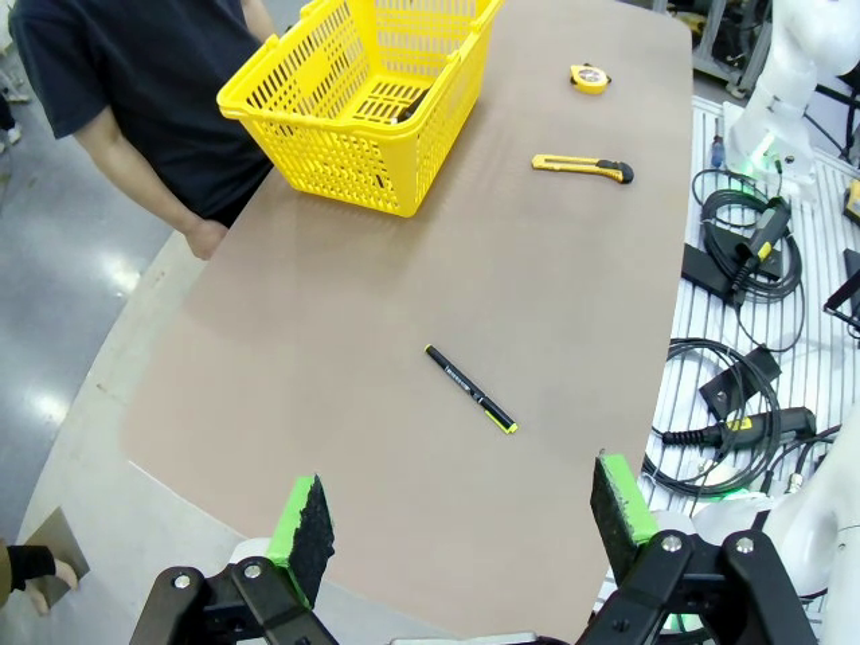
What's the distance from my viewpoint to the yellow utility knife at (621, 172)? 61.9 centimeters
